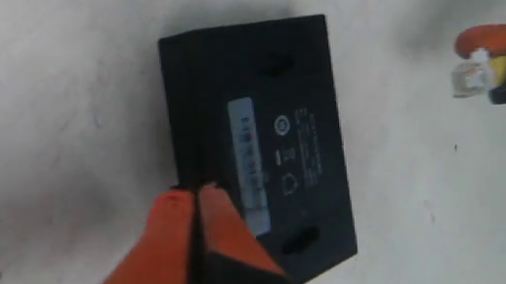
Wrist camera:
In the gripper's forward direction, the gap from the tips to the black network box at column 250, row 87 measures 3 centimetres.
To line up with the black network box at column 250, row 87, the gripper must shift right.
